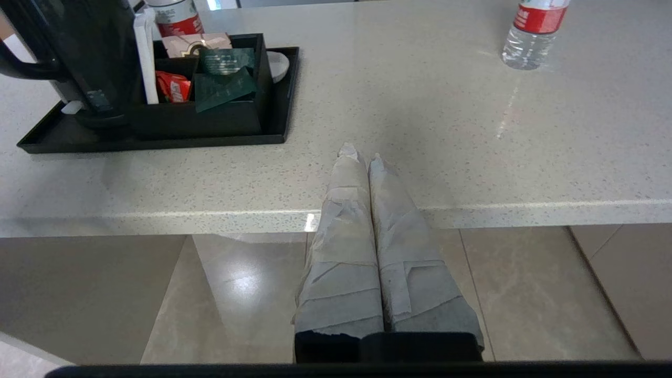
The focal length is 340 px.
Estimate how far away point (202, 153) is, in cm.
38.8
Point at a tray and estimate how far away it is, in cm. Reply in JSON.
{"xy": [56, 135], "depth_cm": 42.5}
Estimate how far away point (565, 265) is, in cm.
114.1
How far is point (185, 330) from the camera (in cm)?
110.1
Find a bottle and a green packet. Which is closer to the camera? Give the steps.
Bottle: pixel (521, 56), depth ≈ 46.8 cm
Green packet: pixel (220, 88), depth ≈ 37.3 cm
Depths: 37.3 < 46.8
Closer: green packet
